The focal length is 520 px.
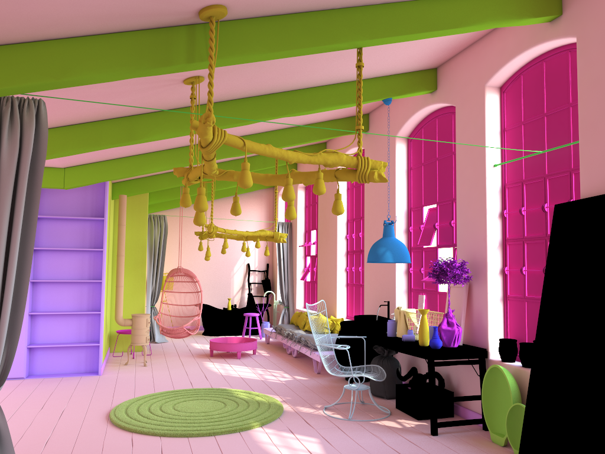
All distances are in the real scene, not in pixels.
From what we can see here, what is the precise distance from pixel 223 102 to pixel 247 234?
12.7ft

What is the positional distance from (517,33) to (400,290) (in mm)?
3663

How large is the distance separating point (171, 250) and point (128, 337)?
3.82 m

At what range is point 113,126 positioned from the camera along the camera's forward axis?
5.34m

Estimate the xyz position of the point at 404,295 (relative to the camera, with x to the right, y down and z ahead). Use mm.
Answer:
(1446, 882, 7434)

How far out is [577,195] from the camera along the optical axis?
4632 millimetres

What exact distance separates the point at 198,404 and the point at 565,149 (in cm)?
466

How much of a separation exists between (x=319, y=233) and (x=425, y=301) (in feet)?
12.7

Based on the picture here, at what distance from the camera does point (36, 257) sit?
25.7ft

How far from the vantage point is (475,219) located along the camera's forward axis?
5685mm

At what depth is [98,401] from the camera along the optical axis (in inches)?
247

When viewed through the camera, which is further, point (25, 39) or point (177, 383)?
point (177, 383)

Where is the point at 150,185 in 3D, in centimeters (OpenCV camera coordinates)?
(-271, -84, 934)

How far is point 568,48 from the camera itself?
4763 millimetres

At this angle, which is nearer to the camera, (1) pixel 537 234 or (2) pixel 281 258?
(1) pixel 537 234

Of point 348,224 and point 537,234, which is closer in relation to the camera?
point 537,234

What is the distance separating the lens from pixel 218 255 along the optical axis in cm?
1384

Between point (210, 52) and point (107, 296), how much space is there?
21.4 feet

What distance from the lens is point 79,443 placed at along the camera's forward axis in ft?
15.7

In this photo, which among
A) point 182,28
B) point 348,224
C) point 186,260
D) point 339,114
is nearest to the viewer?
point 182,28

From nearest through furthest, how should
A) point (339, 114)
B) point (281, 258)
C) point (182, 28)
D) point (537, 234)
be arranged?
point (182, 28) < point (537, 234) < point (339, 114) < point (281, 258)

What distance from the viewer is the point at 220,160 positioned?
9.51 meters

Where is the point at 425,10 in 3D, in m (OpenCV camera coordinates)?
(0.97, -1.77, 4.16)
